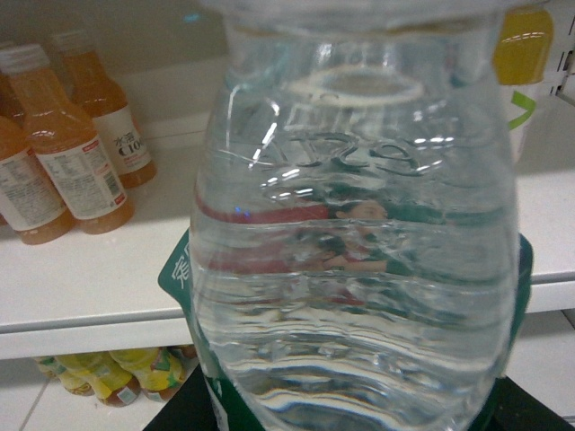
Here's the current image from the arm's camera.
the point at (110, 194) vs the point at (508, 68), which is further away
Answer in JSON.

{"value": "point at (110, 194)"}

What distance is there between the shelf board at pixel (82, 297) and the point at (89, 332) in cm? Answer in JSON.

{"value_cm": 4.0}

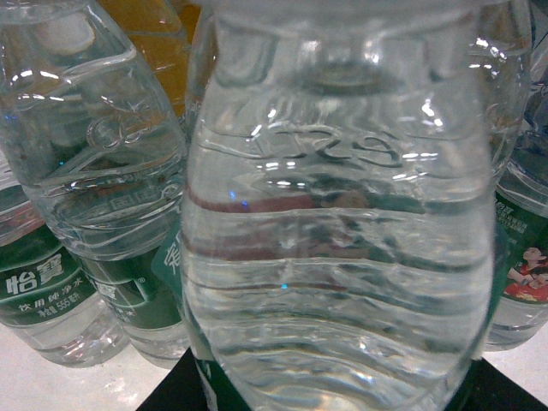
the point at (480, 379) vs the point at (52, 184), which is further away
Answer in JSON.

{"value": "point at (52, 184)"}

What distance is there between the point at (52, 184) and the point at (105, 242) in cm? Answer in JSON.

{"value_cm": 2.8}

